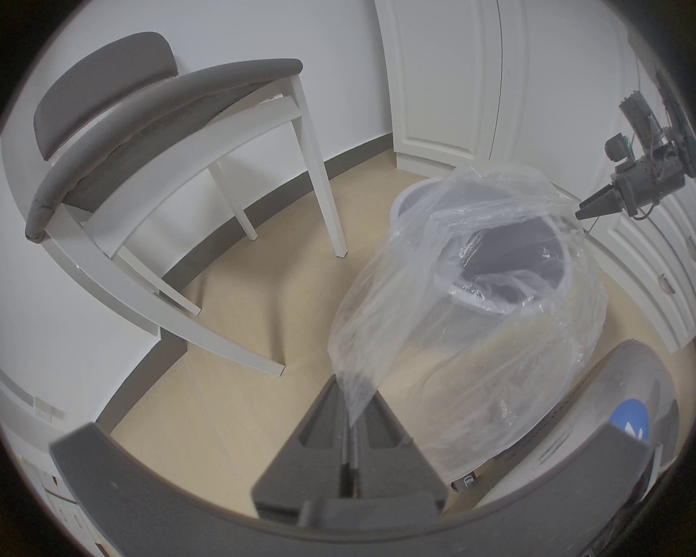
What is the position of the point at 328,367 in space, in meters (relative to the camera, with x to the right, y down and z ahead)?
(-0.038, 0.177, 0.353)

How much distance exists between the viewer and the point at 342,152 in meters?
0.787

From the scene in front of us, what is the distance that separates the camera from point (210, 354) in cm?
40.6

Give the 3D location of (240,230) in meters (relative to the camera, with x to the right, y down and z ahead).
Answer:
(-0.412, -0.186, 0.648)

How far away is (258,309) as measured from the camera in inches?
18.17

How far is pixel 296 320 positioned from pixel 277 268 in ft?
0.625

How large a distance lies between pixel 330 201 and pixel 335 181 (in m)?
0.512

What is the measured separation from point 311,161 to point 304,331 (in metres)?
0.348

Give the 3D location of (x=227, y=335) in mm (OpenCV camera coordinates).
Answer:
(-316, 150, 431)

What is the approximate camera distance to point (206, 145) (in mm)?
134

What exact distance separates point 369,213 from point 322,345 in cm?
44.7

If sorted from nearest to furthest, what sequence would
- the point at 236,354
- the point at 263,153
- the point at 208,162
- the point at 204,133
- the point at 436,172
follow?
the point at 204,133 < the point at 208,162 < the point at 236,354 < the point at 263,153 < the point at 436,172

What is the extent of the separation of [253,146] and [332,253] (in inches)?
18.93

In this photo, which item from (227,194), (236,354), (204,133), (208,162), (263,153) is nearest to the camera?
(204,133)

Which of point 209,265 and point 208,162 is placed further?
point 209,265

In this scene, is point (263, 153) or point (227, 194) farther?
point (263, 153)

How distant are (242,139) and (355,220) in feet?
1.506

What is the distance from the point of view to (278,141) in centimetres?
57.3

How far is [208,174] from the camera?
473mm

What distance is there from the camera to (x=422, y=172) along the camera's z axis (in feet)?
2.315

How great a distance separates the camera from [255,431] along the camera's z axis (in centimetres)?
29.0

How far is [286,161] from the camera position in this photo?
0.644m
